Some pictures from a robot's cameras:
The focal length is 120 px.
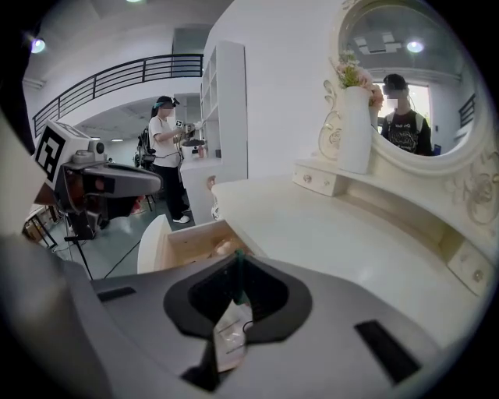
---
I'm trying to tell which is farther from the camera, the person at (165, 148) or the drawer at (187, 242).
Of the person at (165, 148) and the drawer at (187, 242), the one sitting further away is the person.

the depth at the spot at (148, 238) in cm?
The depth of the spot at (148, 238) is 22.9 centimetres.

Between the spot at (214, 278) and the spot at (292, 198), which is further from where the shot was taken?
Of the spot at (292, 198) and the spot at (214, 278), the one farther from the camera is the spot at (292, 198).

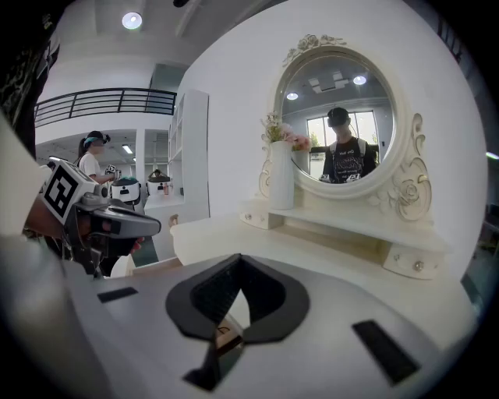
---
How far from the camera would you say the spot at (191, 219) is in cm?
In this image, the depth of the spot at (191, 219) is roughly 108.8 centimetres.

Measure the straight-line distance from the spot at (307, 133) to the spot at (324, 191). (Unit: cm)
Between the spot at (307, 133) and the spot at (324, 191), the distance is 23.8 centimetres.

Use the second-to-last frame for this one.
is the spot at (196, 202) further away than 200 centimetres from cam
No

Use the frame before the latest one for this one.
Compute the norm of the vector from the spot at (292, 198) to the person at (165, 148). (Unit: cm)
The distance of the spot at (292, 198) from the person at (165, 148) is about 151.2 centimetres.

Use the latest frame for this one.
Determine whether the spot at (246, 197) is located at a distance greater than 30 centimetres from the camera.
Yes

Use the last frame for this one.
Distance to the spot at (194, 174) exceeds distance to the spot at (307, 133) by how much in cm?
Seen from the camera, the spot at (194, 174) lies further off than the spot at (307, 133) by about 64.9 centimetres.

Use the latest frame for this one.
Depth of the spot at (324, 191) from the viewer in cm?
The camera sees the spot at (324, 191) at a depth of 35.7 centimetres.

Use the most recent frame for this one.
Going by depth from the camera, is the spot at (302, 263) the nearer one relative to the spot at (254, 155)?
Yes

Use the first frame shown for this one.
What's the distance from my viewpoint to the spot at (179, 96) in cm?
From the lens, the spot at (179, 96) is about 218.3 centimetres away.

